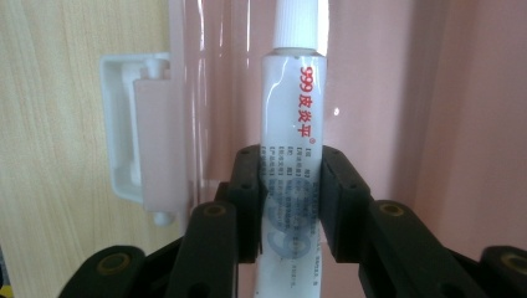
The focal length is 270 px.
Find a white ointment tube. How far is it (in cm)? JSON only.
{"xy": [292, 186], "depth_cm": 9.0}
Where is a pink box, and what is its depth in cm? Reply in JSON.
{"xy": [385, 93], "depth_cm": 18.7}
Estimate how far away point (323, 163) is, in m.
0.092
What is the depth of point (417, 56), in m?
0.181
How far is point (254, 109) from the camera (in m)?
0.186
